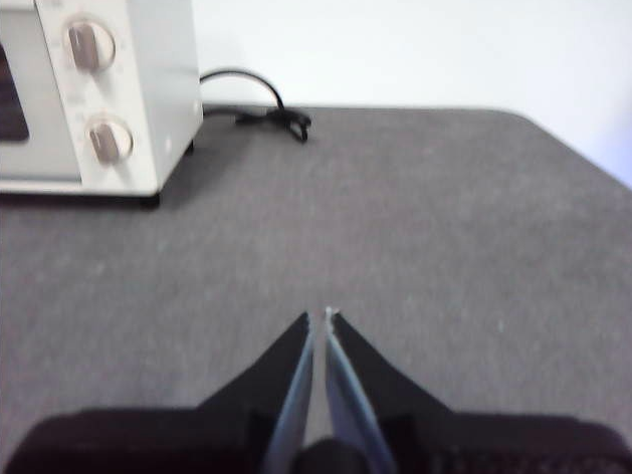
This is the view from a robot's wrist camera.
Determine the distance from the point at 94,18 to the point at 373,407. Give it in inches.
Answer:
14.1 inches
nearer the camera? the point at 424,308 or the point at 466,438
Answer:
The point at 466,438
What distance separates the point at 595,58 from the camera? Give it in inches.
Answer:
29.8 inches
